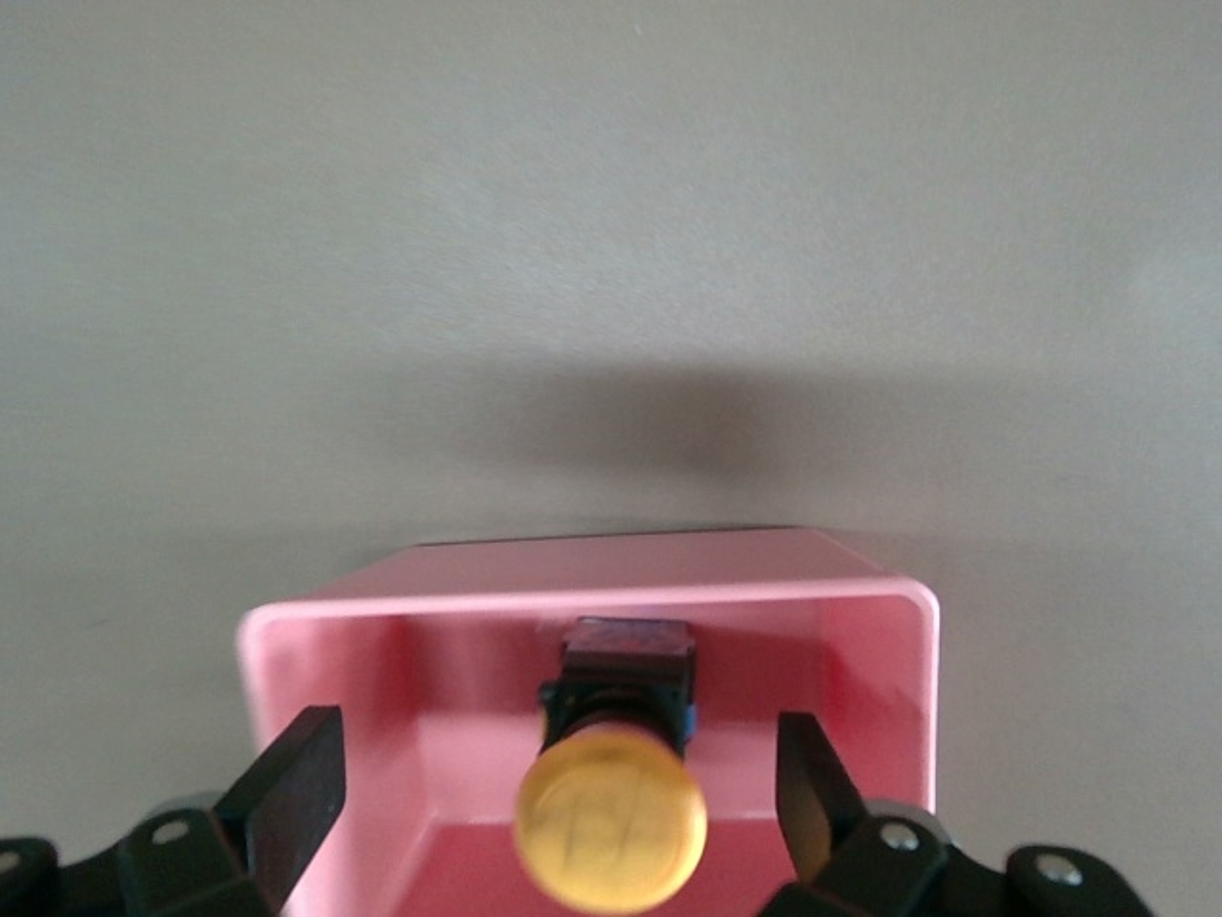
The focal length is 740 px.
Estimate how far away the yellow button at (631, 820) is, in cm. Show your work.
Physical span ≈ 3.8 cm
Edge pixels: (516, 820), (705, 820)
Span in pixels = 705 - 516 = 189 px
Depth = focal length * physical span / span in pixels = 740 * 3.8 / 189 = 14.9 cm
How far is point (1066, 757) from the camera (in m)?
0.223
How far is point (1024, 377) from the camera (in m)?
0.206
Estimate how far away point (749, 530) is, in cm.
21.8
